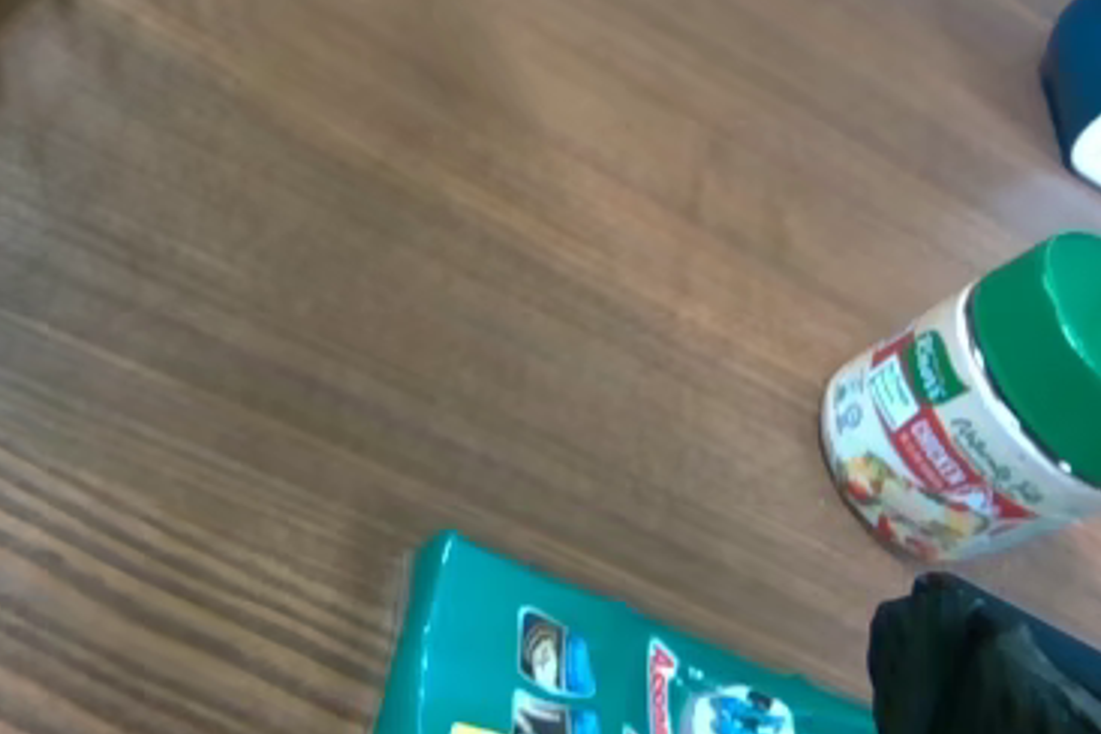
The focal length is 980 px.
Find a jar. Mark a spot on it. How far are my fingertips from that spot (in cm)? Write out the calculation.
Where the fingertips would meet: at (426, 624), depth ≈ 9.5 cm
Jar: at (1051, 395), depth ≈ 23.7 cm
Forward = object depth - fingertip depth = 23.7 - 9.5 = 14.2 cm
Right of the fingertips ≈ 15.2 cm
Down from the fingertips ≈ -0.5 cm
Total distance = √(forward² + right² + down²) = √(14.2² + 15.2² + (-0.5)²) = 20.8 cm
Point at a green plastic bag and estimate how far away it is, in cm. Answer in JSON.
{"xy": [564, 711], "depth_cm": 19.9}
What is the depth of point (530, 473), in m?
0.252
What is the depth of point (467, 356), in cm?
26.4
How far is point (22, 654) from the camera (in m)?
0.183
